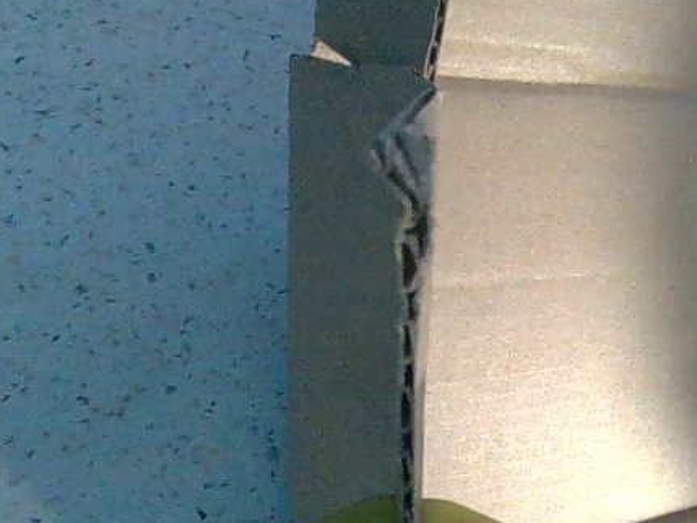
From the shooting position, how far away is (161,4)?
0.934 ft

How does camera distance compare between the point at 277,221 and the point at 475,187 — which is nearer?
the point at 475,187

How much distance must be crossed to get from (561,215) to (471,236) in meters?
0.03

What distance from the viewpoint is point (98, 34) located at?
0.27 metres

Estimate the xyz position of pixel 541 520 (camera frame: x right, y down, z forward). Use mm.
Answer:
(66, 89, 207)

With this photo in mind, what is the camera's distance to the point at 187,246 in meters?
0.23

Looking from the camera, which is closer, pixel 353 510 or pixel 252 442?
pixel 353 510

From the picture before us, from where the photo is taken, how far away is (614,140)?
17.6 centimetres

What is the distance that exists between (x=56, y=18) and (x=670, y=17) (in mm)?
227

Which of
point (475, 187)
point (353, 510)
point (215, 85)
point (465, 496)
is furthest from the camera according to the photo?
point (215, 85)

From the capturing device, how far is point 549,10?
16.0cm

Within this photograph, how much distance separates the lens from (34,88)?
248 millimetres

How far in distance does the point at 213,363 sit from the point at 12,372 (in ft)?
0.20

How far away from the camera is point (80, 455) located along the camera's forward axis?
19.1 centimetres

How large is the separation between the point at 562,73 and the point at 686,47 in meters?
0.04

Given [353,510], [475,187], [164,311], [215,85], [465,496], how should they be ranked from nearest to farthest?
[353,510] < [475,187] < [465,496] < [164,311] < [215,85]

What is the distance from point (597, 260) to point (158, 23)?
206mm

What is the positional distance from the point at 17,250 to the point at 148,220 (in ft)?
0.14

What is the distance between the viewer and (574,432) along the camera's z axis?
0.660 ft

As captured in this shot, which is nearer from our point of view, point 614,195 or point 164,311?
point 614,195

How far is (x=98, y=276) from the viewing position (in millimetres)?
219

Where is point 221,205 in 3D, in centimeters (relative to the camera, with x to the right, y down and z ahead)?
(-4.7, -2.1, 24.5)

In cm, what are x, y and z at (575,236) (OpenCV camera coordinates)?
(6.6, -0.7, 18.1)
